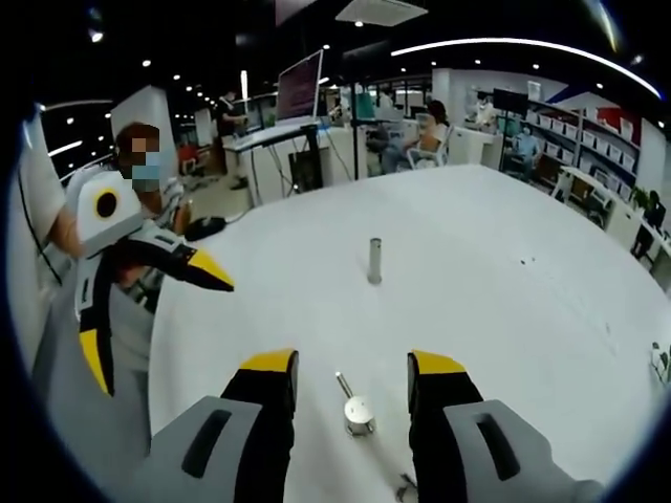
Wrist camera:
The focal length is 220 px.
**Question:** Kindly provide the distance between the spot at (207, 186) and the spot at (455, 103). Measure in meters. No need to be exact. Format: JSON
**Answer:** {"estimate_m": 5.98}

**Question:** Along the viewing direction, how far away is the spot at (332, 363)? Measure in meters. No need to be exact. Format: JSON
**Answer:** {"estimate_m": 0.20}

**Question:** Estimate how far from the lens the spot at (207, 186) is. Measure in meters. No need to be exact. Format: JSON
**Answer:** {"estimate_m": 3.59}

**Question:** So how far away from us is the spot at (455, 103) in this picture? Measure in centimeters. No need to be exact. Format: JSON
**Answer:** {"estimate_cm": 407}

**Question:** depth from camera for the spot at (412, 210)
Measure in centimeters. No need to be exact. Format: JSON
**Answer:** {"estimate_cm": 46}

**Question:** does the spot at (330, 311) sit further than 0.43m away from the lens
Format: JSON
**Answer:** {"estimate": false}

